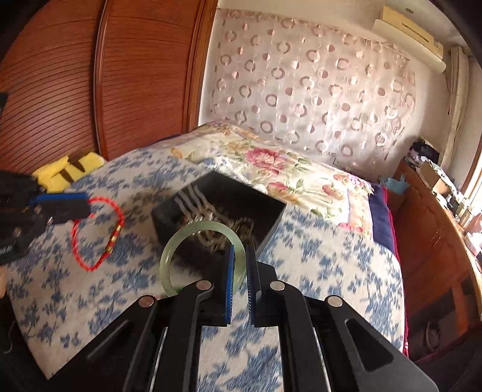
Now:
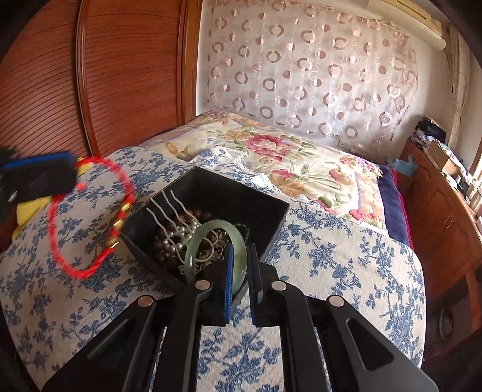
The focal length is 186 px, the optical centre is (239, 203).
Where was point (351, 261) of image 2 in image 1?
[335, 254]
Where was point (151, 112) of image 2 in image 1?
[159, 117]
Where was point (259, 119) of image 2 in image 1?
[259, 133]
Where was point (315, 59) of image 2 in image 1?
[317, 78]
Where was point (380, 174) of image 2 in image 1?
[371, 191]
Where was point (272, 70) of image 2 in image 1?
[276, 86]
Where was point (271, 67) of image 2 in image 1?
[275, 83]
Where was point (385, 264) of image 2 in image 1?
[365, 260]
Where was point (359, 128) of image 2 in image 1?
[355, 147]
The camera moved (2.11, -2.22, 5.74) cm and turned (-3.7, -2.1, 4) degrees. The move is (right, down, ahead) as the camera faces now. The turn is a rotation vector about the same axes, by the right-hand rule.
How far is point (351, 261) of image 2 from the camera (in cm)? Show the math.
In image 1: (335, 254)
Lens distortion: too large to triangulate
Estimated depth ≈ 20.5 cm
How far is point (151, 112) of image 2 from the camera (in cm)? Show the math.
In image 1: (159, 117)
Lens distortion: too large to triangulate
Estimated depth ≈ 94.6 cm
